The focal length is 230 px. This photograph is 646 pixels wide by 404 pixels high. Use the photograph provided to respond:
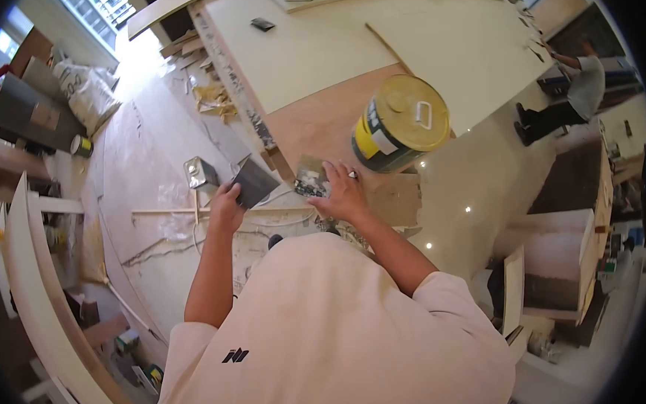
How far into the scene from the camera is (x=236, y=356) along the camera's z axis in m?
0.189

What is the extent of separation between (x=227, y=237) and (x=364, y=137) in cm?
35.5

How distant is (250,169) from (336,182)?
0.672 feet

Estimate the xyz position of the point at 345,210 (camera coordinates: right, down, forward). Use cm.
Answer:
(4.6, 1.9, 47.9)

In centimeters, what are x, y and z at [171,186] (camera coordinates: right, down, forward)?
(-97.2, -9.3, 124.3)

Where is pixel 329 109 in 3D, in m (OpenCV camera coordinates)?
(0.018, -0.241, 0.567)

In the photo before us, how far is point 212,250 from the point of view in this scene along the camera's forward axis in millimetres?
402

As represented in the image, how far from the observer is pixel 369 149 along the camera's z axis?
480 millimetres

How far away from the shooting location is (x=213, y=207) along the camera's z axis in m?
0.450

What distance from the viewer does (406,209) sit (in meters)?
1.425

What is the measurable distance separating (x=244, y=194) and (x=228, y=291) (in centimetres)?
22.8

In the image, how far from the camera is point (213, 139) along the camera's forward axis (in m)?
1.327

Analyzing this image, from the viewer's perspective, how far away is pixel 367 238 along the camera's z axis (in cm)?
46.2

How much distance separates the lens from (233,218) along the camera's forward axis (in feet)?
1.528

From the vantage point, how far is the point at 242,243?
1.312 metres
